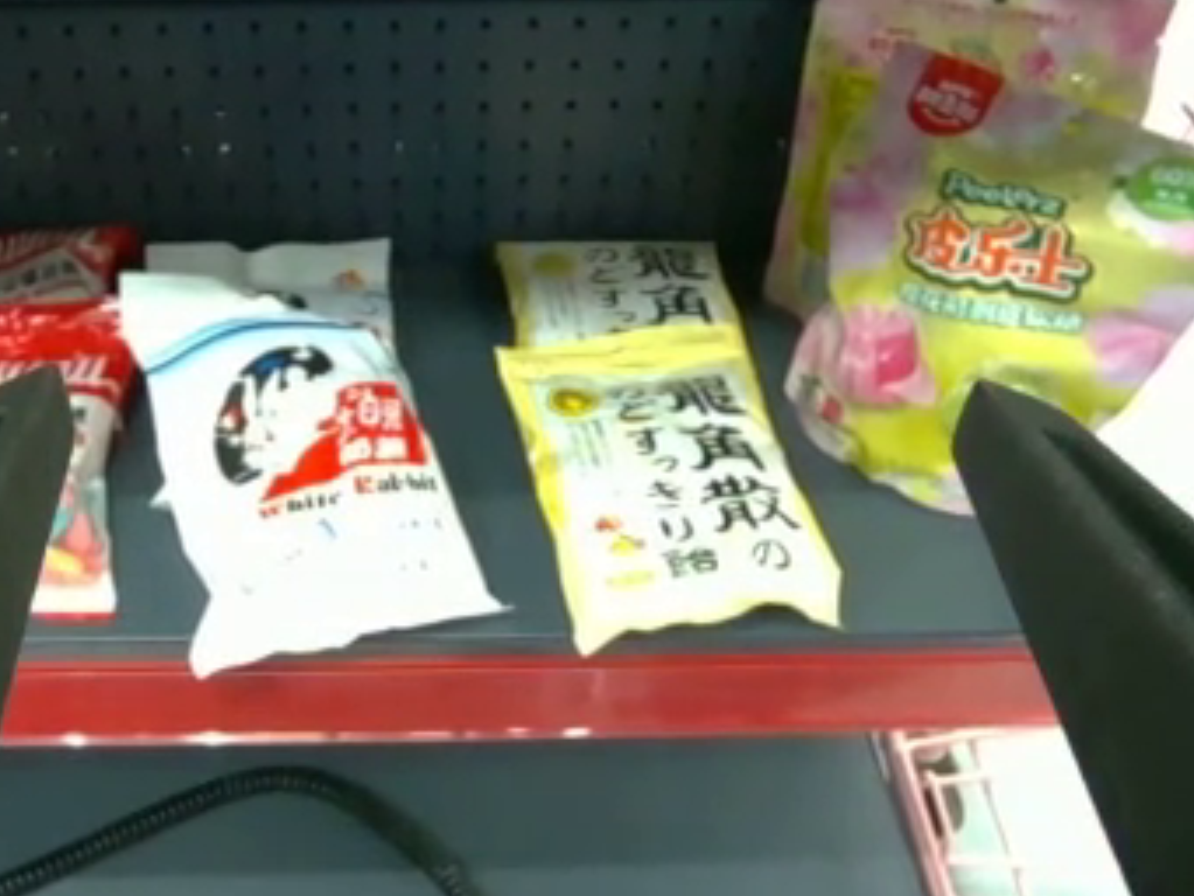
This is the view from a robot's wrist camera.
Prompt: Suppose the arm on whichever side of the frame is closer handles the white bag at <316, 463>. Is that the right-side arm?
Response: No

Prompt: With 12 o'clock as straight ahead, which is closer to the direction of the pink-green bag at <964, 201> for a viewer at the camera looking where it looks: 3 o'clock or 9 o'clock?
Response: 3 o'clock

